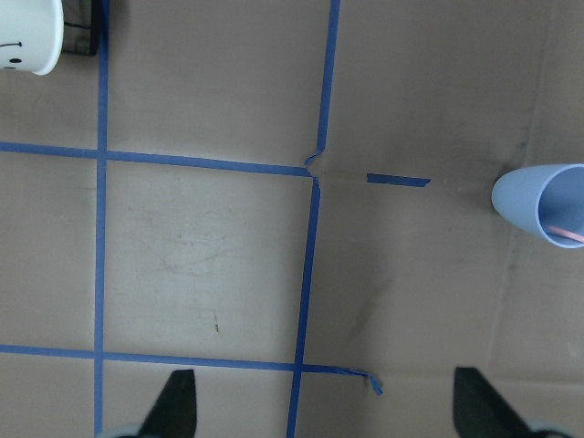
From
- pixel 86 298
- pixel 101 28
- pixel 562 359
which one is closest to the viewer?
pixel 101 28

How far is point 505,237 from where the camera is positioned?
50.1cm

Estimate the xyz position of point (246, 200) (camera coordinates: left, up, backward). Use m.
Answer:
(0.056, 0.021, -0.480)

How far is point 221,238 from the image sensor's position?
486mm

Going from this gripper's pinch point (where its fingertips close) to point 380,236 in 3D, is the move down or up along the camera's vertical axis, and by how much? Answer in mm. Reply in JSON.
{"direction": "up", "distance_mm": 37}

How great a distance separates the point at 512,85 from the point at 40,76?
514 mm

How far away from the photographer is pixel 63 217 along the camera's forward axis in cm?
47.4

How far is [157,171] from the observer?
470 mm

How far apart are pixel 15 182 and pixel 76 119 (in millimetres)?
99

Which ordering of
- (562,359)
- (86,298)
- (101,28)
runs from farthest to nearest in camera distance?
(562,359), (86,298), (101,28)

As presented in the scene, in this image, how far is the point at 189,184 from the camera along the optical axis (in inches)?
18.66

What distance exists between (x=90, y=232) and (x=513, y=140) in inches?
19.37

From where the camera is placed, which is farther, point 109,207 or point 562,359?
point 562,359

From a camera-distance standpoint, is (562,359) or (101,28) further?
(562,359)

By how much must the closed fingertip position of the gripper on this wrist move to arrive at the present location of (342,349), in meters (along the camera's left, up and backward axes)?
(-0.045, -0.103, -0.357)

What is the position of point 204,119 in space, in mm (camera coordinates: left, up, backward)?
(100, 108, -463)

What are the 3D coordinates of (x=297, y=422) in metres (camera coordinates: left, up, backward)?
(-0.003, -0.258, -0.532)

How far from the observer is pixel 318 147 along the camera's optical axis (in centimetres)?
47.3

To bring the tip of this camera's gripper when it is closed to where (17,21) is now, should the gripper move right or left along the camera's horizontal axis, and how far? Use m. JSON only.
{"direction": "left", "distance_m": 0.230}

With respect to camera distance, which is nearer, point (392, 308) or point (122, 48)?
point (122, 48)

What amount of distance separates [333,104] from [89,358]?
41.3cm

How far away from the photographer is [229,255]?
49.0 centimetres

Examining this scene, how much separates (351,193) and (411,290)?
140 millimetres

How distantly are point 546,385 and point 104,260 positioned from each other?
567 mm

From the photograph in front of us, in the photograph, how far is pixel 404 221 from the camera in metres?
0.492

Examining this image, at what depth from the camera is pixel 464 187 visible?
1.602 ft

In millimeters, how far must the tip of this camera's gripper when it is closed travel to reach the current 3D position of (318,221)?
332
